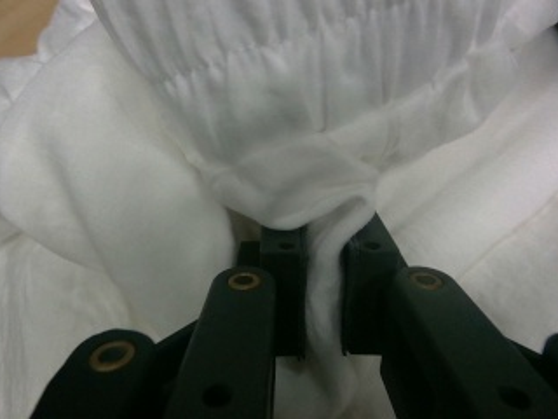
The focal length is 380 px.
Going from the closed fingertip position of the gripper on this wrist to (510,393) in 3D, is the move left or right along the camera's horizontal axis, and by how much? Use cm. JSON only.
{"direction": "right", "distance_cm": 2.0}

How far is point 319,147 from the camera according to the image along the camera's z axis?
93 millimetres

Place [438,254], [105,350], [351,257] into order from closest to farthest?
[105,350]
[351,257]
[438,254]

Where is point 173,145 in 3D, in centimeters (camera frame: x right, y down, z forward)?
(-3.0, -1.8, 10.7)

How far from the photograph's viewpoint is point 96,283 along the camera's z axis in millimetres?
107

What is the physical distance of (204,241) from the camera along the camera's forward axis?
0.324ft

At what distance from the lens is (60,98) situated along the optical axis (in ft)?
0.37

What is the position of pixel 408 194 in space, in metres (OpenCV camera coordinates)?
(0.041, -0.005, 0.119)

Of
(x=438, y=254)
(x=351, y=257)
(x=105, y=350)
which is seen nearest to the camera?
(x=105, y=350)

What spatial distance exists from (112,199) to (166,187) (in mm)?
15

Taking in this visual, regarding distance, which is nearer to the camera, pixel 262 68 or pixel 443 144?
pixel 262 68

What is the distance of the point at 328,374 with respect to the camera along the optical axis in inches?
3.37

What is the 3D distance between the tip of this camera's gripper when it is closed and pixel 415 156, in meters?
0.04

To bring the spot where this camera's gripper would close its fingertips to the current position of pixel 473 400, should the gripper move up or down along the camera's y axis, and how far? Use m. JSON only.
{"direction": "down", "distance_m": 0.021}

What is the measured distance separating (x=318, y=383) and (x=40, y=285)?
86mm

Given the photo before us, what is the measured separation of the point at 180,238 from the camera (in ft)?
0.32

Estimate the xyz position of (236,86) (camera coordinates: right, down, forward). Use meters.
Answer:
(-0.010, -0.029, 0.091)

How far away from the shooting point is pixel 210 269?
97 millimetres

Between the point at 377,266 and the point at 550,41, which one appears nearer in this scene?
the point at 377,266

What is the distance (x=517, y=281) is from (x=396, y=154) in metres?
0.05

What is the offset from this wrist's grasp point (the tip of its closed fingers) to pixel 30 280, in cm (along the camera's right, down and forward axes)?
(-8.5, 1.9, 0.3)

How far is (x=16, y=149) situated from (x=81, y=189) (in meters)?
0.02

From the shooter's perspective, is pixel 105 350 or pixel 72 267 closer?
pixel 105 350

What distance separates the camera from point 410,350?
2.46 inches

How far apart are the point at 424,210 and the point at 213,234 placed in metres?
0.06

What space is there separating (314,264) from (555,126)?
8.8cm

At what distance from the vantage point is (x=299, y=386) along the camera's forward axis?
8.6cm
